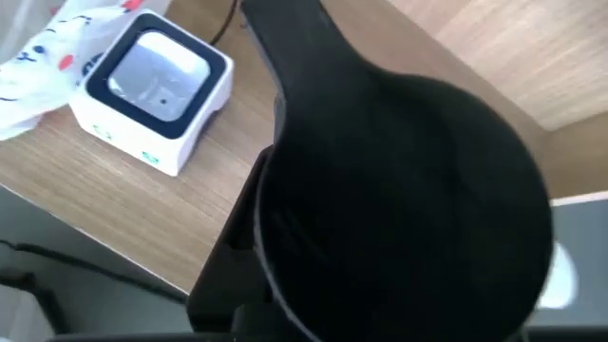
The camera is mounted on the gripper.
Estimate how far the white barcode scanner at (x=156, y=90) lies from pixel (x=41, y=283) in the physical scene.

~84.4 cm.

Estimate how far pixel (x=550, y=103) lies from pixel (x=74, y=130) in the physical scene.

~61.9 cm.

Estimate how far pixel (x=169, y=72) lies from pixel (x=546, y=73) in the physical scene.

~49.3 cm.

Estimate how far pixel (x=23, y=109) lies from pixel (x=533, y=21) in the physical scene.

~54.9 cm.

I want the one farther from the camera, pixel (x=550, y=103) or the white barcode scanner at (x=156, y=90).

Pixel (x=550, y=103).

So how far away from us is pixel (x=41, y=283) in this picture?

~78.6 cm.

